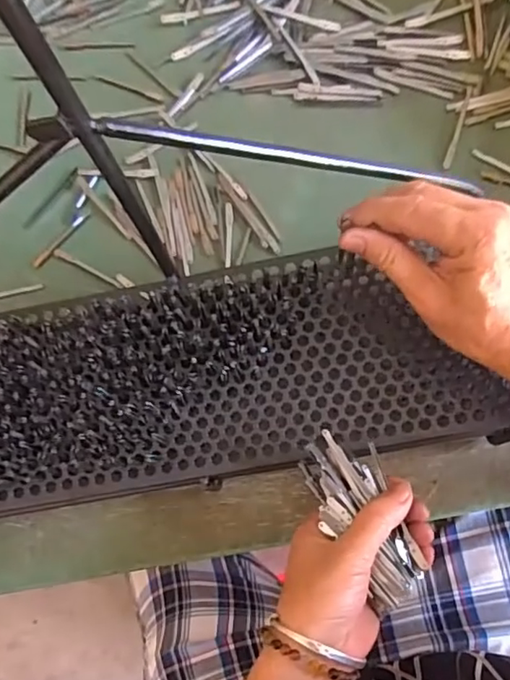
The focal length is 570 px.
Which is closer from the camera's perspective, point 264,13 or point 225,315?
point 225,315

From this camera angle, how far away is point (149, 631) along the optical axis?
20.02 inches

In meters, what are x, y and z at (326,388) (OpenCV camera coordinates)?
(0.049, 0.037, 0.383)

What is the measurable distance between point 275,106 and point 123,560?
39.6cm

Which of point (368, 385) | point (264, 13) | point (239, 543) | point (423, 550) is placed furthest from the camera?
point (264, 13)

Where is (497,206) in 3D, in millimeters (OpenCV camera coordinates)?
(126, -63, 314)

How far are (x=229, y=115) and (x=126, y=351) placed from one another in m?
0.24

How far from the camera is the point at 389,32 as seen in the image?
1.750 ft

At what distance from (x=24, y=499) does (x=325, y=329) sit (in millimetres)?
240

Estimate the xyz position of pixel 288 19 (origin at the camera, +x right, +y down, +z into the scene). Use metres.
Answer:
(0.030, -0.254, 0.547)

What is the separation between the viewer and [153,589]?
526 mm

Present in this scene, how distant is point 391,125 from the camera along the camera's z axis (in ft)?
1.68

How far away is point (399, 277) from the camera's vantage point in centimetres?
33.4

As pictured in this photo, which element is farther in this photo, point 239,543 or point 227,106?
point 227,106

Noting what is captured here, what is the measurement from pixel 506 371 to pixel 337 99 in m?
0.30

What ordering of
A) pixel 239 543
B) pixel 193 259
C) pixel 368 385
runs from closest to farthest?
pixel 368 385, pixel 239 543, pixel 193 259

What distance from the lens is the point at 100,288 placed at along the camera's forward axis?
0.50m

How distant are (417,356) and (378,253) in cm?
8.6

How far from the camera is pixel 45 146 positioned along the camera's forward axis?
0.914 ft

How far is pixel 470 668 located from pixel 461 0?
53.0 cm

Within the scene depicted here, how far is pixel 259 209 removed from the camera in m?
0.50

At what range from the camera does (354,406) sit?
0.38 m
